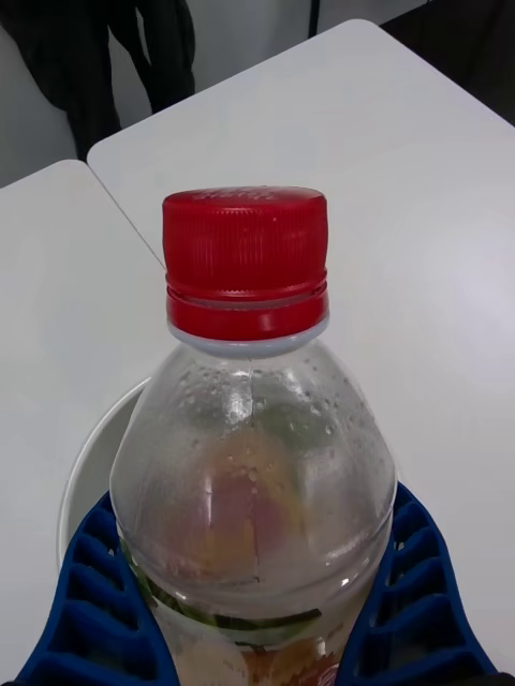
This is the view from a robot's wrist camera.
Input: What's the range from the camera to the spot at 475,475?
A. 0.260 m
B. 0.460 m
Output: B
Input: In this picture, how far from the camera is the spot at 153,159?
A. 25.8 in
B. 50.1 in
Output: A
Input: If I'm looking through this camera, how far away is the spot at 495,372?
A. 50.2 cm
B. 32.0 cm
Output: A
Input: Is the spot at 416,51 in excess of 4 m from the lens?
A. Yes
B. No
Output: B
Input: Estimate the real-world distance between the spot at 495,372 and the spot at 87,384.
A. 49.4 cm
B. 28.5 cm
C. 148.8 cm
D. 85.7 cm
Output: A
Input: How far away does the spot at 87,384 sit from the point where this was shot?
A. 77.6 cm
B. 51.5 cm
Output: B
